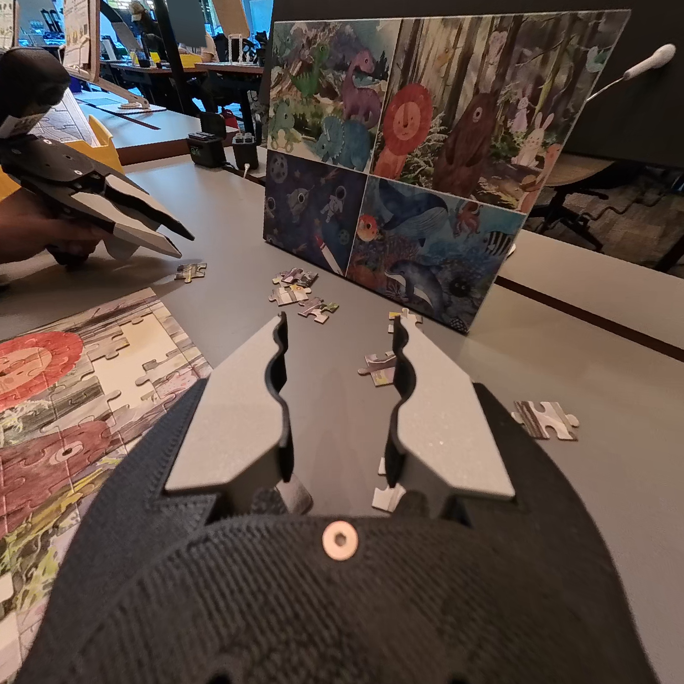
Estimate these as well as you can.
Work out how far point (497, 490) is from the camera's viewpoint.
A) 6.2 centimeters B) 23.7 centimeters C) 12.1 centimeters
A)
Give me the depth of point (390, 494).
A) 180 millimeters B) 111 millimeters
A)
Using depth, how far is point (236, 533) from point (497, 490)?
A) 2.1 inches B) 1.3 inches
A)
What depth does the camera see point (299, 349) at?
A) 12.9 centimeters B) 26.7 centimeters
B)
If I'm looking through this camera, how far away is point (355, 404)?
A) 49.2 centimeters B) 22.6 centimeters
B)
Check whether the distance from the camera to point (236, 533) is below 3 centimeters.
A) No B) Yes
A)
